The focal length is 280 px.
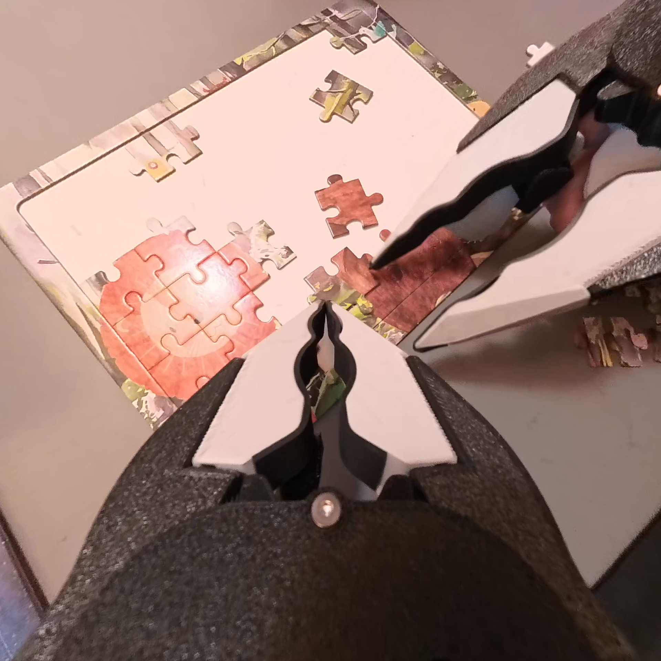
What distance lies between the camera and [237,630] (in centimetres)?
3.9

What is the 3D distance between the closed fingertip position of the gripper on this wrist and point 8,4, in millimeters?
297

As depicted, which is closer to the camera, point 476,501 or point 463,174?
point 476,501

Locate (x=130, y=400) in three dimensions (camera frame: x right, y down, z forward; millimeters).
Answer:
(-102, 36, 142)

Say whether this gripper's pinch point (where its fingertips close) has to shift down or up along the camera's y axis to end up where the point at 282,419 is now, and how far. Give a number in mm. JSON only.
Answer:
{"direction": "down", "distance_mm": 38}

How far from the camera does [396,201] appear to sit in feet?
0.59

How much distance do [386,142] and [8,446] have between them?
0.892 ft

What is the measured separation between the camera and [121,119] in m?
0.17

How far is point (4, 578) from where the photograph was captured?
119 mm

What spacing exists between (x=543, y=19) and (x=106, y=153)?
34.9cm

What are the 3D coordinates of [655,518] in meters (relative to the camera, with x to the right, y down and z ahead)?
(0.178, 0.103, 0.152)

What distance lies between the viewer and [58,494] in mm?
131

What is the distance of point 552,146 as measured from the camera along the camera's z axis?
107 millimetres

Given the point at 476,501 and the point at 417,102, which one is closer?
the point at 476,501

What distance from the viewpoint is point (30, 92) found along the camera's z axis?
0.17 m

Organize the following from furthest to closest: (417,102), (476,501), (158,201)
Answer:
(417,102) → (158,201) → (476,501)

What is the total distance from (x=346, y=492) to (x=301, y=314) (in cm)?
9.5

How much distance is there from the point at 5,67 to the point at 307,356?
10.79 inches

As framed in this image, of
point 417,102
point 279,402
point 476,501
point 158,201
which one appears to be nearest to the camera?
point 476,501

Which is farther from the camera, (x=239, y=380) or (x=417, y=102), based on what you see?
(x=417, y=102)

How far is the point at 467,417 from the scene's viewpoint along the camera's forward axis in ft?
0.24

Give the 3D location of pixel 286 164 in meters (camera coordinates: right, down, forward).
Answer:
(-0.029, -0.107, 0.179)

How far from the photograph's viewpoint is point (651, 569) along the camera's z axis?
136 mm

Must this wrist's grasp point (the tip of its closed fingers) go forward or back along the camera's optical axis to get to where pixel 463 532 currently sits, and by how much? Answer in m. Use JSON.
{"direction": "back", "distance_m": 0.104}

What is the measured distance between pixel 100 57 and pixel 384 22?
20.2 centimetres

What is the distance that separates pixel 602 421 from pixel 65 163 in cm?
35.2

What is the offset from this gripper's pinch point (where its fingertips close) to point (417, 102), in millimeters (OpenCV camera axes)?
(62, -148, 46)
